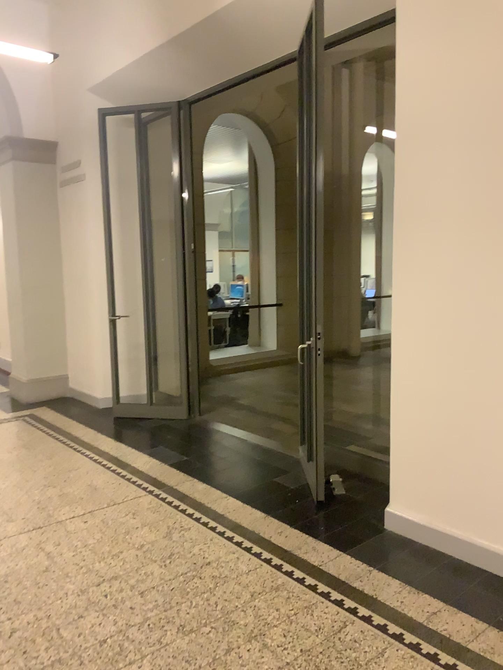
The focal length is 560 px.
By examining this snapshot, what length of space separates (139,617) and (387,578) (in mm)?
1183

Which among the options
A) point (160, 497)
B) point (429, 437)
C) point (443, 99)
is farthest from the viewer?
point (160, 497)

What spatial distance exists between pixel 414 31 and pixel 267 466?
3.00 meters

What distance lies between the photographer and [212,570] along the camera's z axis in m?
2.80

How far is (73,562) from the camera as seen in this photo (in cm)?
290

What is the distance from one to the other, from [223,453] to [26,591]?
209 centimetres

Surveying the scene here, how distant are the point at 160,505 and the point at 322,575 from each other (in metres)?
1.27

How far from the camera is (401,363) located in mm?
3135

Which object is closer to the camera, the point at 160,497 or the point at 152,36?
the point at 160,497

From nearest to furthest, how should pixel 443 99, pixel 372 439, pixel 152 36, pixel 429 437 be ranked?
1. pixel 443 99
2. pixel 429 437
3. pixel 372 439
4. pixel 152 36

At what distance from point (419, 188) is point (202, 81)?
105 inches

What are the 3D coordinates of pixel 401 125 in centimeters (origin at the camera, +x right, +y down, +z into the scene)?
(82, -110, 302)

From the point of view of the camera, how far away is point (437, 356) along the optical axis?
2.94m

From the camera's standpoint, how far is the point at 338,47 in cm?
409

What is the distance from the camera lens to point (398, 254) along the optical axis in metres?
3.08

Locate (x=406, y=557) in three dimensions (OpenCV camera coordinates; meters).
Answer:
(0.80, 1.19, 2.88)

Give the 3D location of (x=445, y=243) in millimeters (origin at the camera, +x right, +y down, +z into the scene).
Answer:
(995, -430, 2844)

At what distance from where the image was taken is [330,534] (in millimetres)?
3150

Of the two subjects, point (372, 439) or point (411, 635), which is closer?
point (411, 635)

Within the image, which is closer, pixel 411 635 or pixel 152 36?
pixel 411 635

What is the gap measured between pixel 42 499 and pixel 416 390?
252cm

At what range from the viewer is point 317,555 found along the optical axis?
9.63 ft

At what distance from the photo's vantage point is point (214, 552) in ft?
9.78
